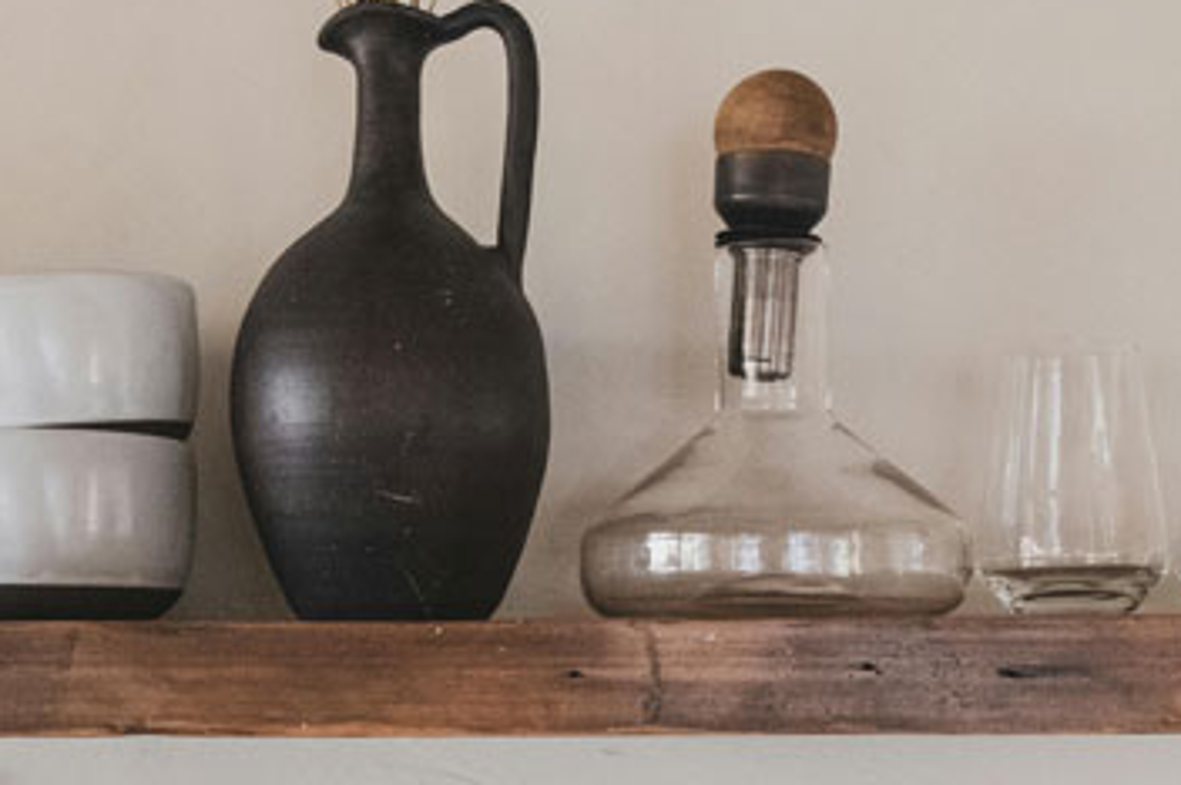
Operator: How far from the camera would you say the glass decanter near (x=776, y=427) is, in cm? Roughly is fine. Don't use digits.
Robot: one hundred sixty-two centimetres
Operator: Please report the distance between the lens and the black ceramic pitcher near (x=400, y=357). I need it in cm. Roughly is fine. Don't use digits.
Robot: one hundred fifty-four centimetres
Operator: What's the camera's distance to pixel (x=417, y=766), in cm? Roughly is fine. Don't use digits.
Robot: one hundred seventy-one centimetres
